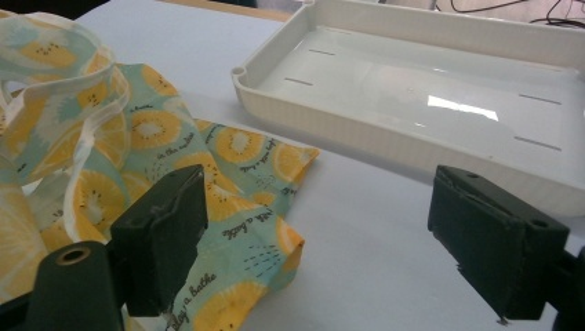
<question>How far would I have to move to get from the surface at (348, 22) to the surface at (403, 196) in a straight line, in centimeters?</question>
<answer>About 26.2 cm.</answer>
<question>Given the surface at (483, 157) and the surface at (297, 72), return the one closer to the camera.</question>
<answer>The surface at (483, 157).</answer>
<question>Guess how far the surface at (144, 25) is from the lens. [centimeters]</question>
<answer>About 46.7 cm.</answer>
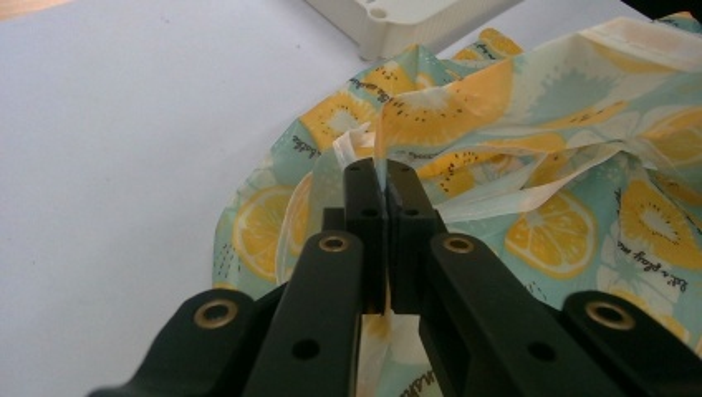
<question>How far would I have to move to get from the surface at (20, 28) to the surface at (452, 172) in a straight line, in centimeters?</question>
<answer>About 30.5 cm.</answer>
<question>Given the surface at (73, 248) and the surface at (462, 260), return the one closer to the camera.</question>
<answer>The surface at (462, 260).</answer>
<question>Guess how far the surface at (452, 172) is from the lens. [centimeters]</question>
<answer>About 17.2 cm.</answer>
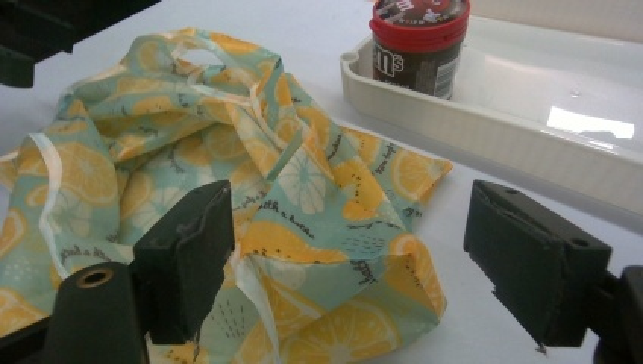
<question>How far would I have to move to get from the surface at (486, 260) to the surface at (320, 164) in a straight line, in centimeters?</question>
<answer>About 11.6 cm.</answer>
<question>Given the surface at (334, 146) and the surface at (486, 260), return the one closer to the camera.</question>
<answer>The surface at (486, 260).</answer>
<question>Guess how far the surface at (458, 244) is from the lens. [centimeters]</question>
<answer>About 19.3 cm.</answer>
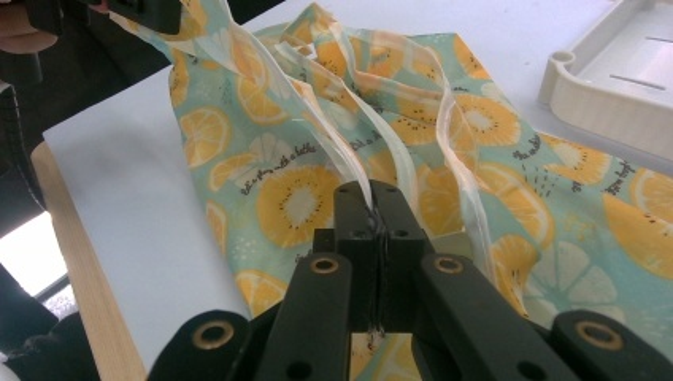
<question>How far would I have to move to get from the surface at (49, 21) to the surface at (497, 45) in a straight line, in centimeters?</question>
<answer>About 35.0 cm.</answer>
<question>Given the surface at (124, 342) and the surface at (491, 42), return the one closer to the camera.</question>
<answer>The surface at (124, 342).</answer>
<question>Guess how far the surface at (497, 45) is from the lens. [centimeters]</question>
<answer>About 33.1 cm.</answer>
